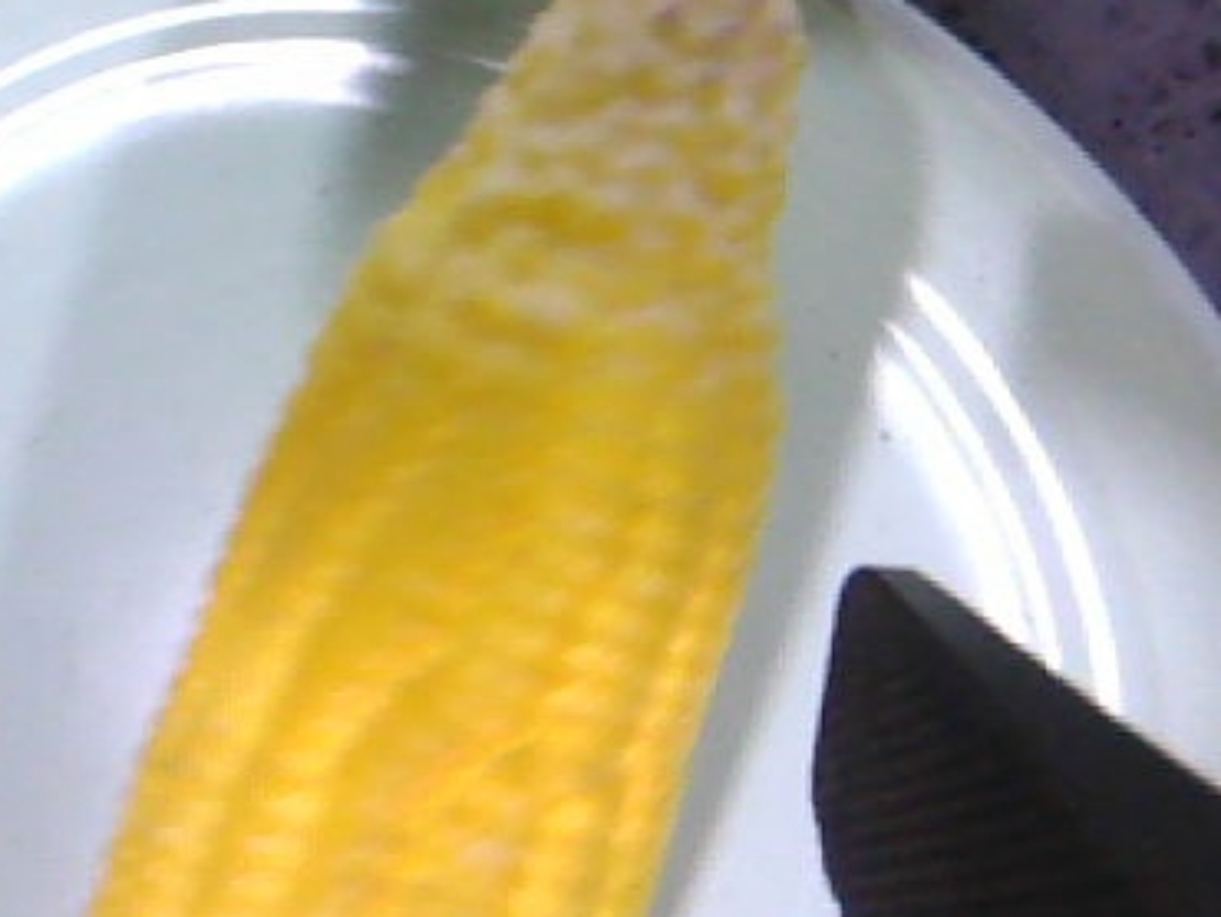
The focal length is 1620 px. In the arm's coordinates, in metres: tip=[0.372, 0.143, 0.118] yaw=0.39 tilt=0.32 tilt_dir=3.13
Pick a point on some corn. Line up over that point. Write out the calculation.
Corn: at (506, 559)
Spot straight below the gripper: (385, 666)
Error right in the picture ≈ 0.008 m
Error up in the picture ≈ 0.009 m
Picture right, in the arm's axes = (cos(yaw), sin(yaw)) = (cos(0.39), sin(0.39)) = (0.925, 0.380)
Picture up, in the arm's axes = (-sin(yaw), cos(yaw)) = (-0.380, 0.925)
Move = error right × picture right + error up × picture up = 0.008 × (0.925, 0.380) + 0.009 × (-0.380, 0.925) = (0.004, 0.011) m
Goal = tip + move = (0.372, 0.143) + (0.004, 0.011) = (0.376, 0.154) m
Distance to move = √(0.004² + 0.011²) = 0.012 m
Lined up already (within 0.02 m)? 0.012 < 0.02, so yes
